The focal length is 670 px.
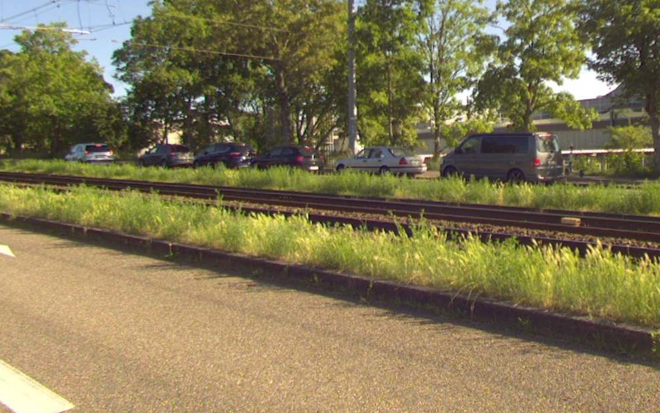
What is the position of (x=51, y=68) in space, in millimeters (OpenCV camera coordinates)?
(-25920, -12753, 66490)

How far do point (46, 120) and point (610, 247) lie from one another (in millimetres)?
68614

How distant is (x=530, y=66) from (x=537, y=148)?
1045 centimetres

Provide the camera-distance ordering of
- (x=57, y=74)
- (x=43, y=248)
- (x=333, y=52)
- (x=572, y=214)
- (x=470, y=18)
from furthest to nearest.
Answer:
(x=57, y=74), (x=333, y=52), (x=470, y=18), (x=572, y=214), (x=43, y=248)

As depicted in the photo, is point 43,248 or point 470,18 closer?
point 43,248

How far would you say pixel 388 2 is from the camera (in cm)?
3699

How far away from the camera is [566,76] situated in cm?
2973

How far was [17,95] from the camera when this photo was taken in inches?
2706

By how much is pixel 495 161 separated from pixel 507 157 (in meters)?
0.62

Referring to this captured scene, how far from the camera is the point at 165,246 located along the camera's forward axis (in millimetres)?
9252

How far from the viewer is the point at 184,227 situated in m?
9.58

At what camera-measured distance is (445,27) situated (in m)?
38.4

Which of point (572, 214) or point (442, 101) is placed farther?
point (442, 101)

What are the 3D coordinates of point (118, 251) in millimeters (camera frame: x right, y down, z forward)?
(-2857, 569, 9845)

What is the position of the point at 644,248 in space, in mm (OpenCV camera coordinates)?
(4251, 575, 8706)

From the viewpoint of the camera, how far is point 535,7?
3265 cm

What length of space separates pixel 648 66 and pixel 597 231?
53.4ft

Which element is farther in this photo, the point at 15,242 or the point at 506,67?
the point at 506,67

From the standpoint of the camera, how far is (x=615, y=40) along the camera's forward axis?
23245mm

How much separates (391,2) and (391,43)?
8.98 ft

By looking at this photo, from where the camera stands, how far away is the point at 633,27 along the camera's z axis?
22.3m

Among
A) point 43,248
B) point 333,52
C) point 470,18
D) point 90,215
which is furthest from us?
point 333,52

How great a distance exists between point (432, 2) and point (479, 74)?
6449mm
